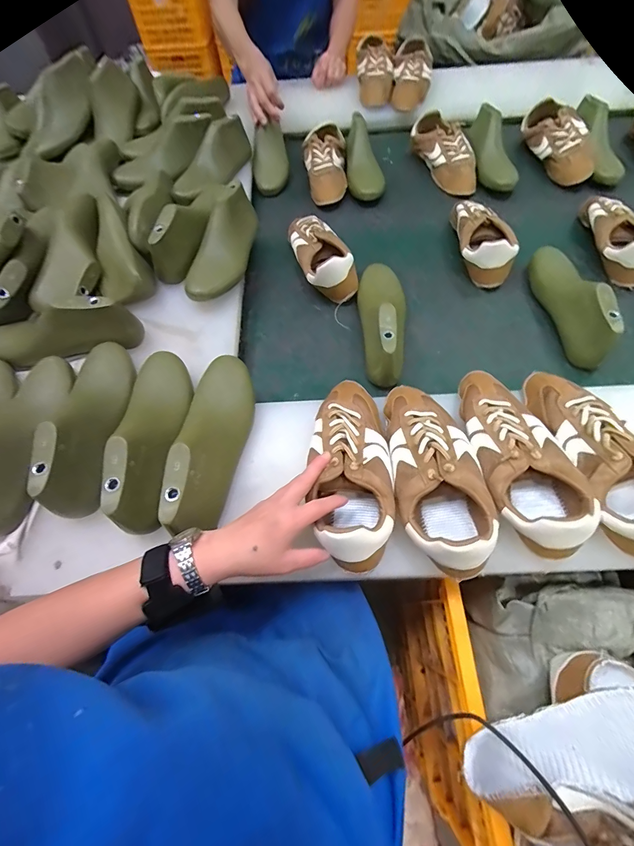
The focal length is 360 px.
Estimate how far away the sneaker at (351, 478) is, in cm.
44.8
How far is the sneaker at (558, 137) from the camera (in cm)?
84.1
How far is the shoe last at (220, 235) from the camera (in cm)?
63.9
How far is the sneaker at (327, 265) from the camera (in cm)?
69.7
